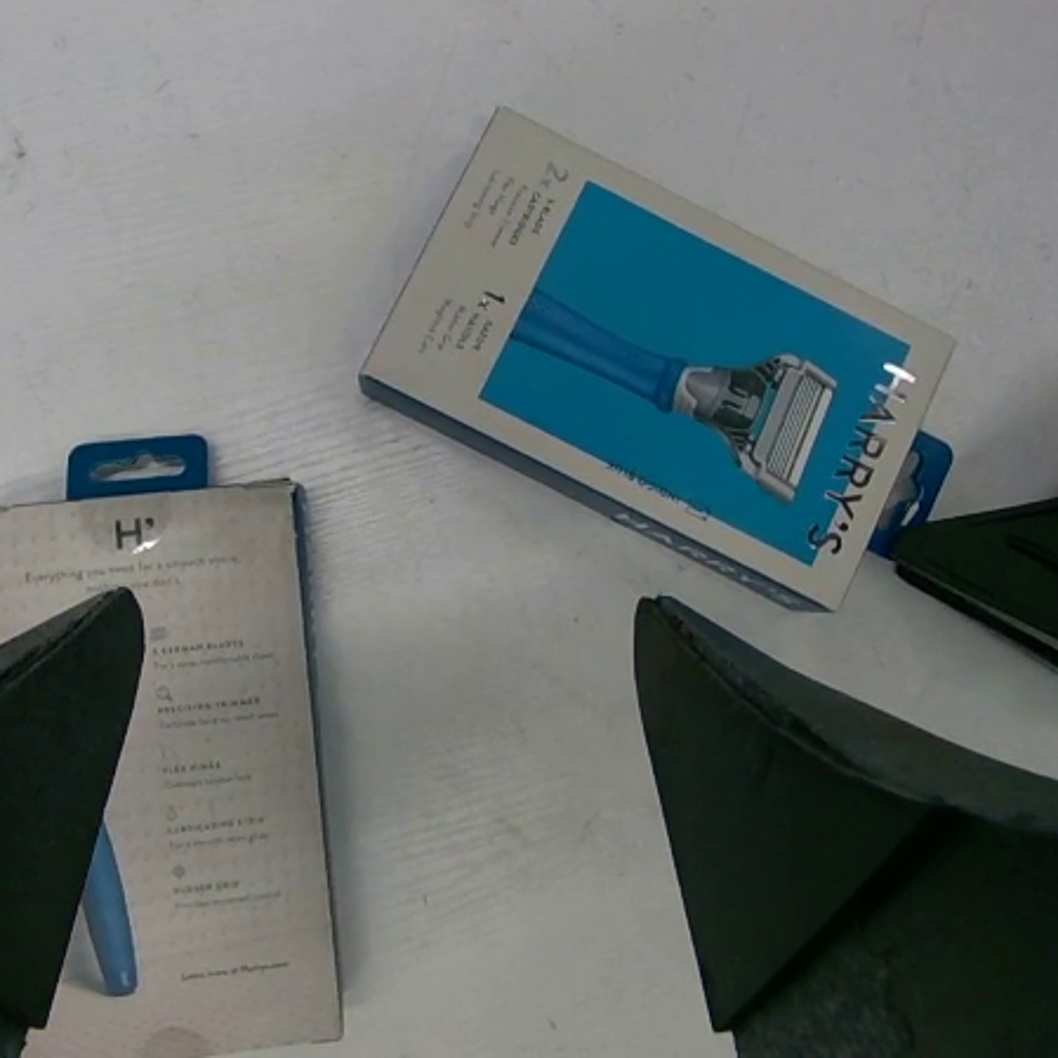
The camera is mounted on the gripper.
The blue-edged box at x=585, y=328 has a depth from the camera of 32.8 centimeters.
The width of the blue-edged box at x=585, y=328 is 11.3 centimeters.
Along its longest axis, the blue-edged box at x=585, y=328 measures 18.7 centimeters.
